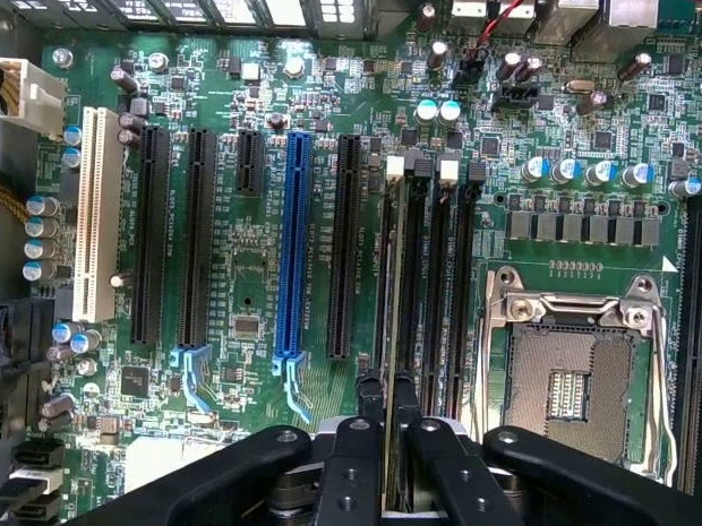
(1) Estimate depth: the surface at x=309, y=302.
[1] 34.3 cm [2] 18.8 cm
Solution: 2
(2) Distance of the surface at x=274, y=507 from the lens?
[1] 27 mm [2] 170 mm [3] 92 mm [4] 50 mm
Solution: 3
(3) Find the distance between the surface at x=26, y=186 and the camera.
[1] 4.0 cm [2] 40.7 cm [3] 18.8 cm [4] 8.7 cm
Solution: 3
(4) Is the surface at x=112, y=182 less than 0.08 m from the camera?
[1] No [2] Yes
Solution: 1
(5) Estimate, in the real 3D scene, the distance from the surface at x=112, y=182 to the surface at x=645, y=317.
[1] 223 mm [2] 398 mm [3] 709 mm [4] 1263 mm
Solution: 1
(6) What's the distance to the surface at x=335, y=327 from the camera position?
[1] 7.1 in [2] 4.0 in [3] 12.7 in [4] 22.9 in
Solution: 1
